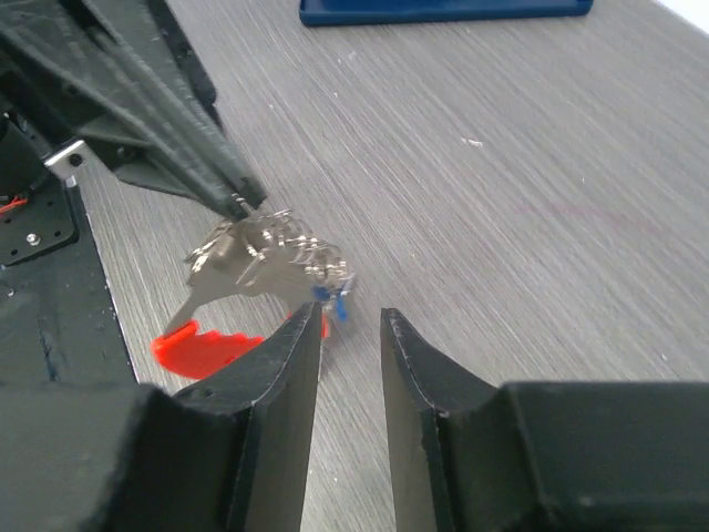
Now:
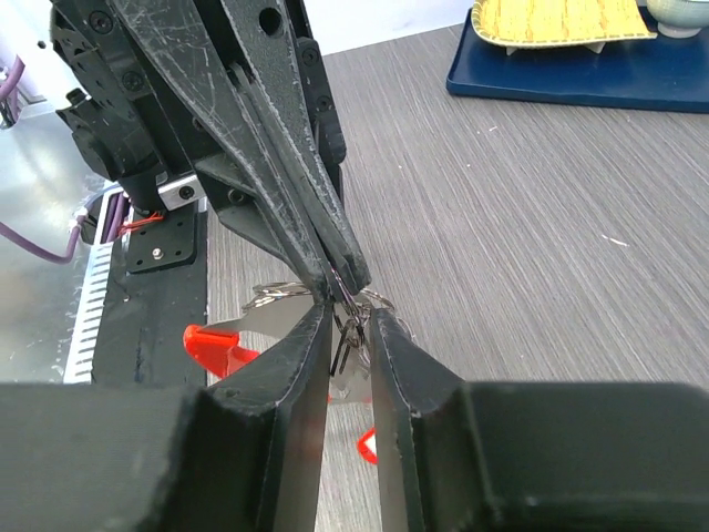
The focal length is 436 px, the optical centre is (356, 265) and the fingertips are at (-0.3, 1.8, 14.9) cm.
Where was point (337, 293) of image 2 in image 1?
[243, 211]
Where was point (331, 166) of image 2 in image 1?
[208, 108]
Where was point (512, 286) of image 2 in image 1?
[394, 197]
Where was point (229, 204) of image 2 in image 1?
[121, 162]
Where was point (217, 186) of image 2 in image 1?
[106, 147]
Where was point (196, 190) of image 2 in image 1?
[85, 155]
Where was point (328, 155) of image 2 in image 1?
[201, 98]
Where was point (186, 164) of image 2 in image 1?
[66, 133]
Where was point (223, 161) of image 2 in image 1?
[106, 122]
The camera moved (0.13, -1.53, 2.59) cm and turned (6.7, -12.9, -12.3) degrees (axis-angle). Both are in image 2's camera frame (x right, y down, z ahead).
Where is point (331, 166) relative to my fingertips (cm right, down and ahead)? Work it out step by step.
Same point in image 1: (208, 108)
Lens distortion: too large to triangulate
Depth by eye ≈ 18.0 cm
Right of the camera = (x - centre x) · depth / focal length = (331 - 356) · 18.0 / 436 = -1.0 cm
Down from the camera = (y - centre y) · depth / focal length = (166 - 265) · 18.0 / 436 = -4.1 cm
Offset = (right, down, depth) - fingertips = (-1.0, -4.1, 18.0) - (-0.3, 1.8, 14.9) = (-0.7, -5.9, 3.1) cm
Between the fingers? no
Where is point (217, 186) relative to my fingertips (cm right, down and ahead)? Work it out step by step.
Same point in image 1: (106, 147)
Lens distortion: too large to triangulate
Depth by eye ≈ 16.5 cm
Right of the camera = (x - centre x) · depth / focal length = (217 - 356) · 16.5 / 436 = -5.3 cm
Down from the camera = (y - centre y) · depth / focal length = (186 - 265) · 16.5 / 436 = -3.0 cm
Offset = (right, down, depth) - fingertips = (-5.3, -3.0, 16.5) - (-0.3, 1.8, 14.9) = (-5.0, -4.8, 1.6) cm
Between the fingers? no
